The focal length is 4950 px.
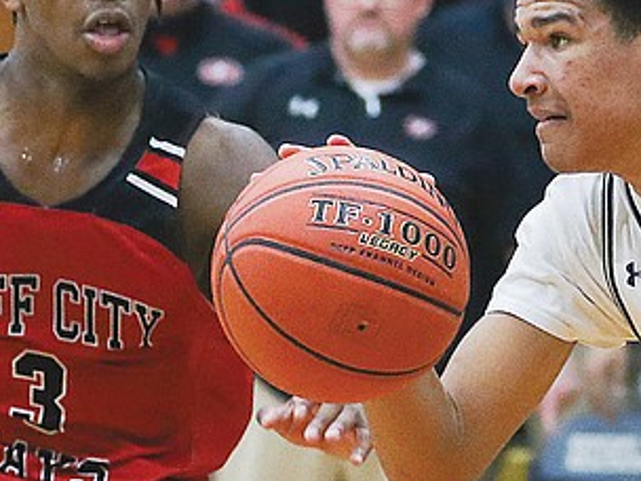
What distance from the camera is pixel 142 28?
947 cm

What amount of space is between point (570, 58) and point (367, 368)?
0.58m

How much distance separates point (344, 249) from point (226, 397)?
195cm

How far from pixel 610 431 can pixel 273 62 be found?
1693mm

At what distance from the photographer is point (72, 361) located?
932cm

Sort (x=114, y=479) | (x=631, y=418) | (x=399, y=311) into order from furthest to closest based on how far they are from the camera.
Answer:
(x=631, y=418) > (x=114, y=479) > (x=399, y=311)

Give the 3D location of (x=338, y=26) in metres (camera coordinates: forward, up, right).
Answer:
(14.94, 0.65, 0.05)

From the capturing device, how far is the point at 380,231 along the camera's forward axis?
7.81 m

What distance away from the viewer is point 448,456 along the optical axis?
804 cm

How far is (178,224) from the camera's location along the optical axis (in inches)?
367

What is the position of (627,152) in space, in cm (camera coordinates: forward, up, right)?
(780, 14, 48)

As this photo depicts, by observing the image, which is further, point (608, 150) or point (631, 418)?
point (631, 418)

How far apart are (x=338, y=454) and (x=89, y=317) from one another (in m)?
1.47

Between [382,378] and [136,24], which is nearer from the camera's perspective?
[382,378]

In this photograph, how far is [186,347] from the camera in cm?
948

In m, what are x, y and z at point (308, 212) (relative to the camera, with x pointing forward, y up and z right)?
(7.82, 0.04, -0.02)

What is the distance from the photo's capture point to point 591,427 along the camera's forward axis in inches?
627

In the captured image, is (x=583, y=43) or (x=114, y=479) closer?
(x=583, y=43)

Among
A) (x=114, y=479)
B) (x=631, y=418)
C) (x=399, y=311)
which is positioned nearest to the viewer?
(x=399, y=311)

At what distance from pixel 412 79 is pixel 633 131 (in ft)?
23.7

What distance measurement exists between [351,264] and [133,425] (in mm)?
1736

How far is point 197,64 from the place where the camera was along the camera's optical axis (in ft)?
52.5

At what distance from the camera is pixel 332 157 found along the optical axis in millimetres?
8076
